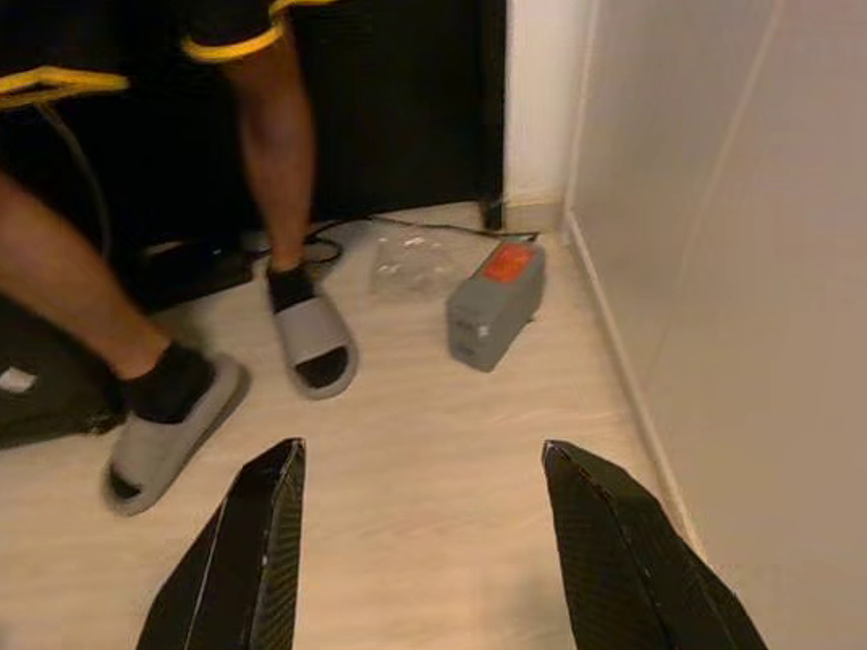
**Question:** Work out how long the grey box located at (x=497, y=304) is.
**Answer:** approximately 20.2cm

